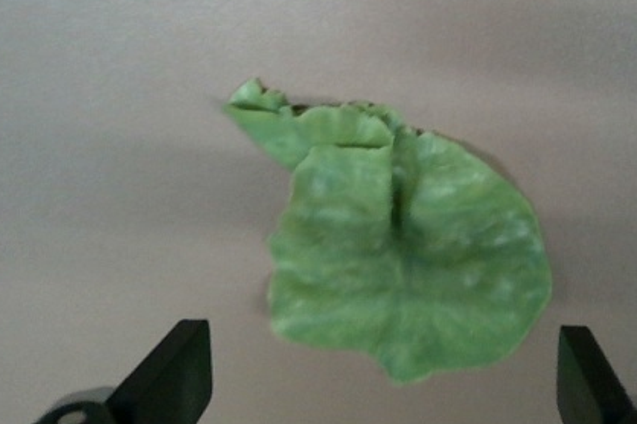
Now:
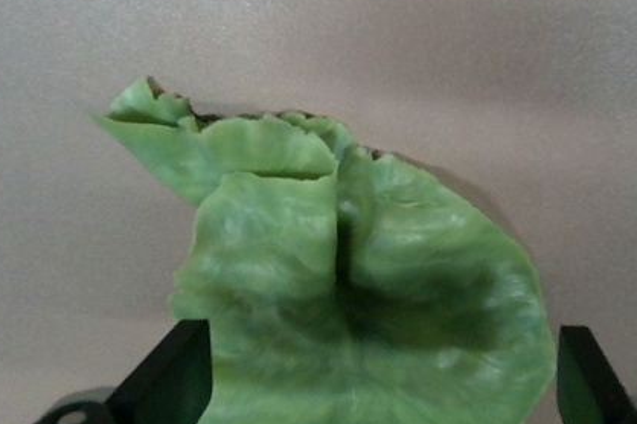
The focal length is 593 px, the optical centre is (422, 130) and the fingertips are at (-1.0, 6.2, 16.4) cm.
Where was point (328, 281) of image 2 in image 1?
[386, 222]
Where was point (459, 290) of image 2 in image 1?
[480, 230]
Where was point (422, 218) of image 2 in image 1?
[453, 176]
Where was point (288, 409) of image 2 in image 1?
[358, 316]
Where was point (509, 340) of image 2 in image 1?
[517, 267]
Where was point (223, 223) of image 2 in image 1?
[311, 181]
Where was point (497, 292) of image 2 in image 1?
[508, 232]
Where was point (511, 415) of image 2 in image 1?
[519, 323]
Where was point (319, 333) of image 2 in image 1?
[379, 260]
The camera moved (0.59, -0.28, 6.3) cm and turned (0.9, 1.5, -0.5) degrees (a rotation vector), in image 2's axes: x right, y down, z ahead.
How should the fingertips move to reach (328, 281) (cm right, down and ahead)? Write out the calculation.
Match in image 1: (386, 222)
Lens distortion: small
With the camera's turn undone = (386, 222) rotated by (-0.9, -1.5, 0.5) degrees = (369, 231)
Disparity in y = 231 - 281 = -50 px
Pixels from centre = 231 - 130 = 101 px
Depth = (focal length · move down - pixels from centre · move ahead) / disparity = (593 · (-0.28) - 101 · 6.3) / (-50) = (-166.04 - 636.3) / (-50) = -802.34 / (-50) = 16.0 cm
Right of the camera = (x - centre x) · depth / focal length = (328 - 422) · 16.0 / 593 = -2.5 cm
Down from the camera = (y - centre y) · depth / focal length = (281 - 130) · 16.0 / 593 = 4.1 cm
From the fingertips = (right, down, depth) - fingertips = (-2.5, 4.1, 16.0) - (-1.0, 6.2, 16.4) = (-1.5, -2.1, -0.4) cm
Is that point where the fingertips would close? no
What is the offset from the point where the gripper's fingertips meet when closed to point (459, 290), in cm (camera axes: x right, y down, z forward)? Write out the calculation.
Match in image 1: (480, 230)
Lens distortion: small
With the camera's turn undone = (480, 230) rotated by (-0.9, -1.5, 0.5) degrees = (464, 240)
Disparity in y = 240 - 290 = -50 px
Pixels from centre = 240 - 130 = 110 px
Depth = (focal length · move down - pixels from centre · move ahead) / disparity = (593 · (-0.28) - 110 · 6.3) / (-50) = (-166.04 - 693) / (-50) = -859.04 / (-50) = 17.2 cm
Right of the camera = (x - centre x) · depth / focal length = (459 - 422) · 17.2 / 593 = 1.1 cm
Down from the camera = (y - centre y) · depth / focal length = (290 - 130) · 17.2 / 593 = 4.6 cm
From the fingertips = (right, down, depth) - fingertips = (1.1, 4.6, 17.2) - (-1.0, 6.2, 16.4) = (2.1, -1.6, 0.8) cm
Is that point where the fingertips would close? maybe
